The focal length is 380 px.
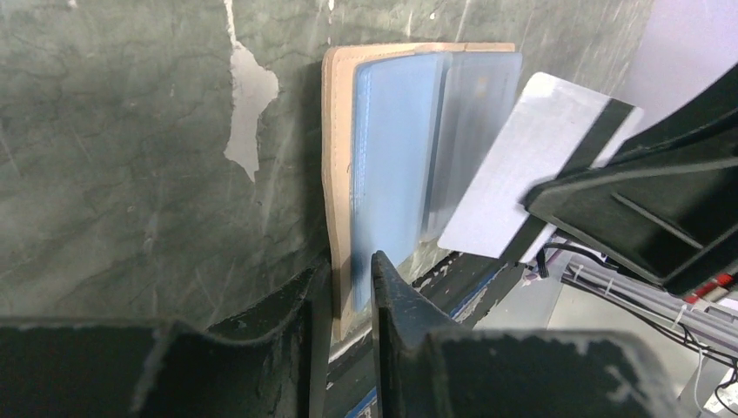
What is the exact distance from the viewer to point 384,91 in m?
0.129

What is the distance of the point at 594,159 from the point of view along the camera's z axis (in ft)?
0.516

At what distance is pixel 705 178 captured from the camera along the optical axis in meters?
0.157

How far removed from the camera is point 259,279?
13.6 cm

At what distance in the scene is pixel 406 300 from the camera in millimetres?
92

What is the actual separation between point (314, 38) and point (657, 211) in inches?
6.39

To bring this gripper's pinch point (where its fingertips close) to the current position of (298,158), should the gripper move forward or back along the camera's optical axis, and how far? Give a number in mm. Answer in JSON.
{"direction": "back", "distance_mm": 19}

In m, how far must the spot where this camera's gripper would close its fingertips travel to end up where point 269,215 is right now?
0.038

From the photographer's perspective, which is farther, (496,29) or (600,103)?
(496,29)

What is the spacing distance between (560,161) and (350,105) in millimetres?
96

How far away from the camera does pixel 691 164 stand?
0.146 m

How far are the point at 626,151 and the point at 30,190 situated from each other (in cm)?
20.3

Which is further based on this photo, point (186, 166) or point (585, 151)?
point (585, 151)

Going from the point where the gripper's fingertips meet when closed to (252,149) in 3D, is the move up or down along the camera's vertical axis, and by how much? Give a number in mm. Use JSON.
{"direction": "up", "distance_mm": 36}

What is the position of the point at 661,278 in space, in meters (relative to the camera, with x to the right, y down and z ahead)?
(0.135, 0.031, 0.170)

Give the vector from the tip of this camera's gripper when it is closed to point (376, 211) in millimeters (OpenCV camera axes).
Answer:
(9, -18, 3)

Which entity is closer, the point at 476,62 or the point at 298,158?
the point at 298,158

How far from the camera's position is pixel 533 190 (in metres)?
0.164

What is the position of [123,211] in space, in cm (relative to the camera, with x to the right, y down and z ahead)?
(-6.1, 0.0, 9.3)

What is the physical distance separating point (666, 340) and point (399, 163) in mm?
922

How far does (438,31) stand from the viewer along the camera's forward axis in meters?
0.162

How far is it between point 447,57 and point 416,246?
0.316 ft

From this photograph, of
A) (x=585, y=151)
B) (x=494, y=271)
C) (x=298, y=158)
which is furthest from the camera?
(x=494, y=271)

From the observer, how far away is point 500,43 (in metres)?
0.208

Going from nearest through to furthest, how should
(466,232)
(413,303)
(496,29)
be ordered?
(413,303) < (466,232) < (496,29)

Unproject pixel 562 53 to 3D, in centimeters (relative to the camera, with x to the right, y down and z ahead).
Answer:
(15.1, -12.3, 28.9)

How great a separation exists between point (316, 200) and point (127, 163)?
0.067 metres
